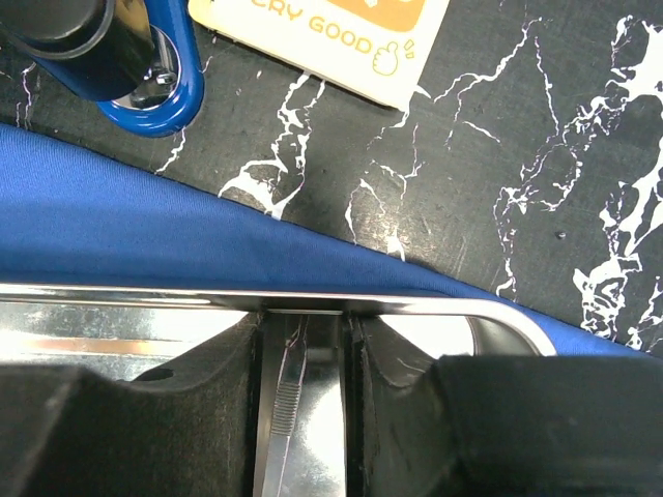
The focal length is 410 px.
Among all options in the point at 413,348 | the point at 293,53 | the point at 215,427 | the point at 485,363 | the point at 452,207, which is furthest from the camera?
the point at 452,207

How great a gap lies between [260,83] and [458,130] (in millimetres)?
75

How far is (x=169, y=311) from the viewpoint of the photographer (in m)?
0.15

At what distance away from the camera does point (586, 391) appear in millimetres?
32

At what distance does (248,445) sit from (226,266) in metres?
0.08

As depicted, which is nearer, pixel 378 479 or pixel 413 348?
pixel 378 479

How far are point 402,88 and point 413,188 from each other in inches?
1.42

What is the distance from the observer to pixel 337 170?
5.96 inches

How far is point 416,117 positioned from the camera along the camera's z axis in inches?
5.92

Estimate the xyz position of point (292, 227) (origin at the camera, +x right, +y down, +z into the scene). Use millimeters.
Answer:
(-14, -9, 148)

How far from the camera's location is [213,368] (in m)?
0.08

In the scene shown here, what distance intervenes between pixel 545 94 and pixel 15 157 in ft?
0.62

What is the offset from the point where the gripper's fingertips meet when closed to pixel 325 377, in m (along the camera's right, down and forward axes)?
(0.006, 0.030, 0.004)

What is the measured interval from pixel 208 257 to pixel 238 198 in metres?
0.02

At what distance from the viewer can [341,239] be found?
0.502 ft

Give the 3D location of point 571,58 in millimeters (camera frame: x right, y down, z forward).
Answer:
(89, -72, 150)

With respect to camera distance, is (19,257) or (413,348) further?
(19,257)

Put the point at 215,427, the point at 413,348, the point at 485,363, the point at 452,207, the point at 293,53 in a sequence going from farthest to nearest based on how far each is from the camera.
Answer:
the point at 452,207 > the point at 293,53 > the point at 413,348 > the point at 215,427 > the point at 485,363

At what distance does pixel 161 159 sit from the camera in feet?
0.48

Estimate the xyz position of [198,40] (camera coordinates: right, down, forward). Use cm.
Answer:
(-4.7, -7.5, 14.3)

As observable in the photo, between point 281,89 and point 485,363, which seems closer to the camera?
point 485,363

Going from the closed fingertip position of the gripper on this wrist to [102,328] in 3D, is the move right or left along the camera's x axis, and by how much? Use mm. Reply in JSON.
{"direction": "left", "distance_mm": 77}

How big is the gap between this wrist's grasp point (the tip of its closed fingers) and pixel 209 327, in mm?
39

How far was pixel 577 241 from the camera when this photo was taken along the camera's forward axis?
0.16 m

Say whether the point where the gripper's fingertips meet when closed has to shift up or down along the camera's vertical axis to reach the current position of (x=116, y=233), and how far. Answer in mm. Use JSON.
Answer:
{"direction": "up", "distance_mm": 23}

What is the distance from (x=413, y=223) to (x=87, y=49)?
11.3 cm

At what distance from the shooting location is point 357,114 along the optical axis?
0.489ft
